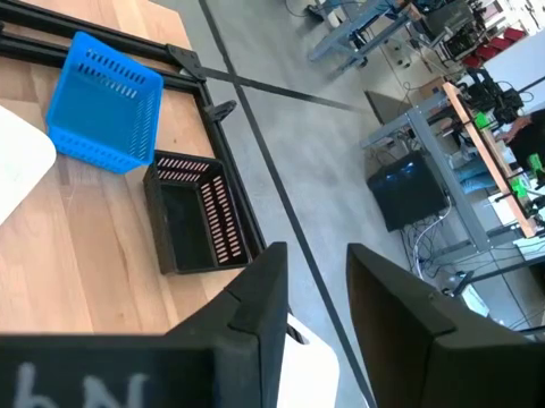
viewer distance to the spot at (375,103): 2.913 meters
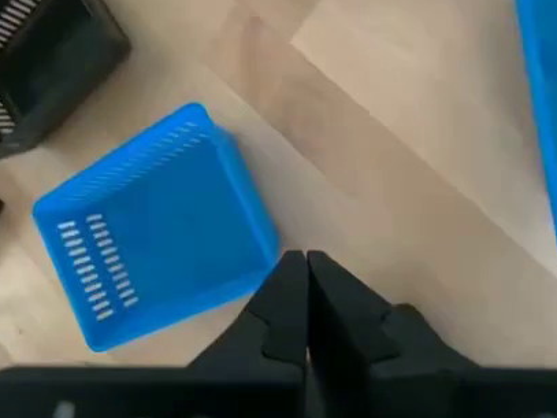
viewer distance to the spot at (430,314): 0.279 meters
